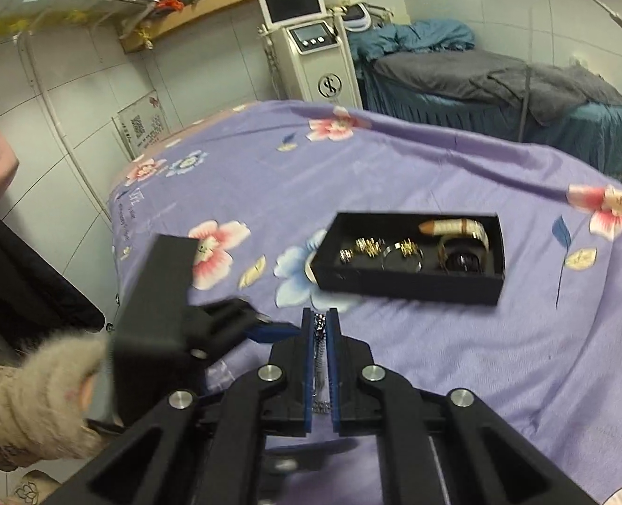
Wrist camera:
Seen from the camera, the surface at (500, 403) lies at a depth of 163 millimetres.
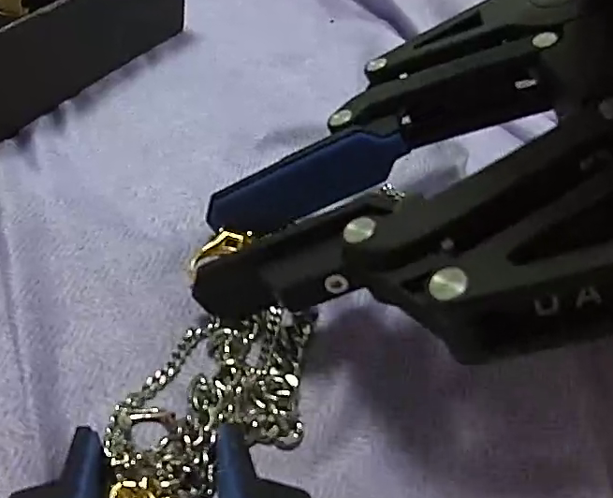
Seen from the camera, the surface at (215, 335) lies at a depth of 144 millimetres.
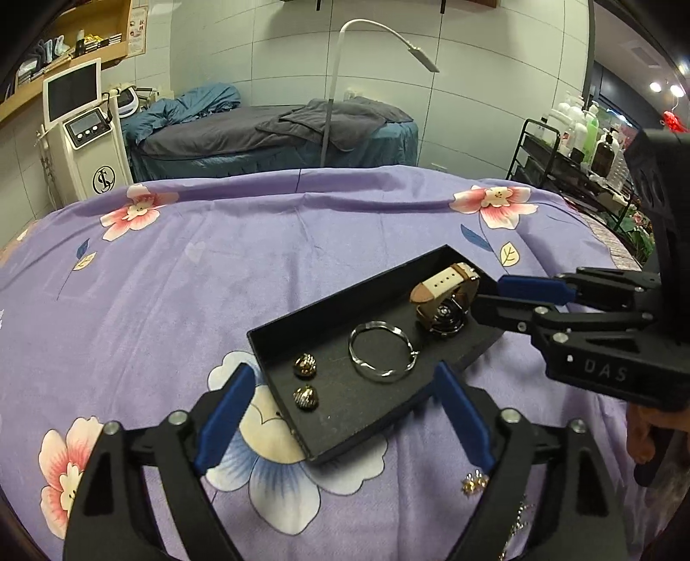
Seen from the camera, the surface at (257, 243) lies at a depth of 299 millimetres.
